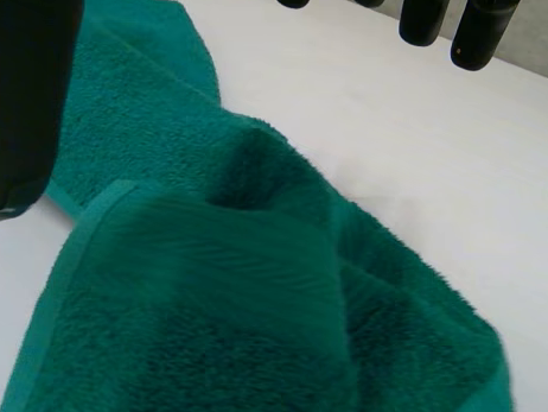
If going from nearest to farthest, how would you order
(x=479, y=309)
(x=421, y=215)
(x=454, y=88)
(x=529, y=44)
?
1. (x=479, y=309)
2. (x=421, y=215)
3. (x=454, y=88)
4. (x=529, y=44)

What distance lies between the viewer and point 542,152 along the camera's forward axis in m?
0.433

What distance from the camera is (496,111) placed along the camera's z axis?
1.602 ft

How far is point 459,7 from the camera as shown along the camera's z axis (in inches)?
25.53

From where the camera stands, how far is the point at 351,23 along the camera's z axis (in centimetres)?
60.7

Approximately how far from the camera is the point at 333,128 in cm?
36.7

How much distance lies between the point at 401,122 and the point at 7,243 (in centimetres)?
31.1

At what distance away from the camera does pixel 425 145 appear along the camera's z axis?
383 millimetres

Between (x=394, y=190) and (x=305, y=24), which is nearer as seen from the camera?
(x=394, y=190)

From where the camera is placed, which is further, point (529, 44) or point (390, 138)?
point (529, 44)

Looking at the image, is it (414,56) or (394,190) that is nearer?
(394,190)

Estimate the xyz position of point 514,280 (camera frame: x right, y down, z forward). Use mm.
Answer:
(143, 44, 279)

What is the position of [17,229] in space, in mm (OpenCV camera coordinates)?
(-130, 12, 237)

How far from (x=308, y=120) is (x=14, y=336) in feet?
0.811

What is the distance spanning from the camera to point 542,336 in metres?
0.251

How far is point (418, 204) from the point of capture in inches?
12.43

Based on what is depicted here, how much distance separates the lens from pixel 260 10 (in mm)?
555

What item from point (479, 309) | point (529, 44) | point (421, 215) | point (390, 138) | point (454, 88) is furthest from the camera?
point (529, 44)

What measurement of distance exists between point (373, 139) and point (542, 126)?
0.242m

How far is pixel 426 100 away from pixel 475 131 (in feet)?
0.187

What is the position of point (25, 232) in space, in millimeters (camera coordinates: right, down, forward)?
(-125, 13, 237)

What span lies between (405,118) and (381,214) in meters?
0.150

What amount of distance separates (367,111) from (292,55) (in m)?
0.108
